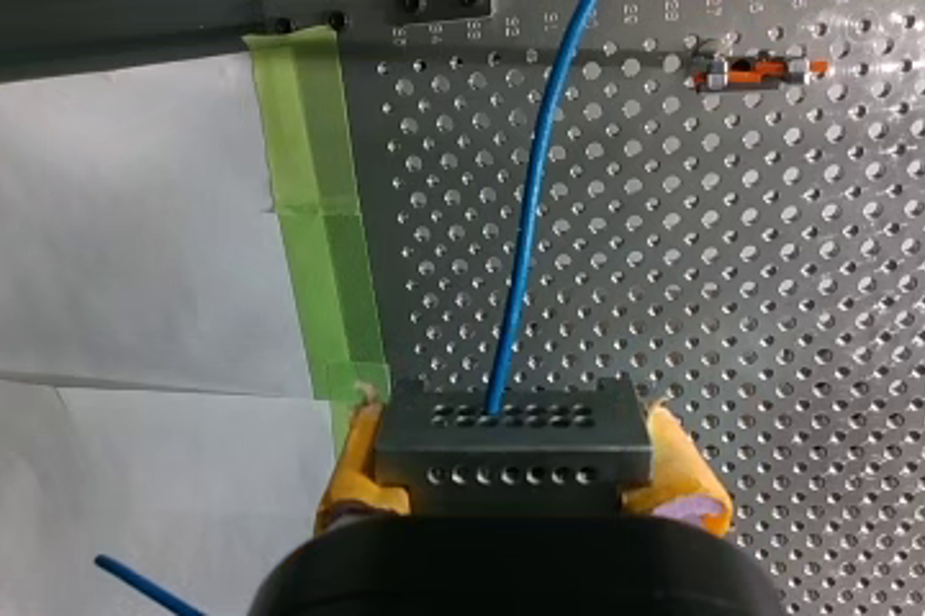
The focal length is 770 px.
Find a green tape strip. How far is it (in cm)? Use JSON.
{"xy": [296, 60], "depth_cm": 41.9}
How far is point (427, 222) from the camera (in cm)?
43.9
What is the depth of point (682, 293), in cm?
43.1
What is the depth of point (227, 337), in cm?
48.6
